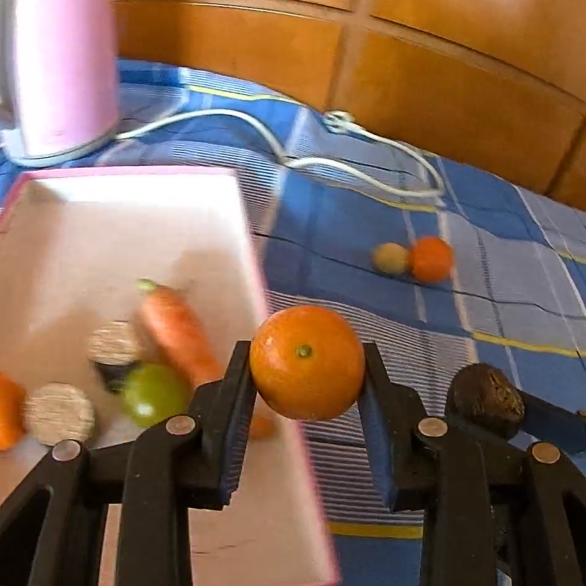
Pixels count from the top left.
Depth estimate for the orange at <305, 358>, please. ~9.3 centimeters
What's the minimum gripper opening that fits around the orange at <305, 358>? ~3.0 centimeters
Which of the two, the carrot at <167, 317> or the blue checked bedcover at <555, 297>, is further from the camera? the blue checked bedcover
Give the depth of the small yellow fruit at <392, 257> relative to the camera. ~29.6 centimeters
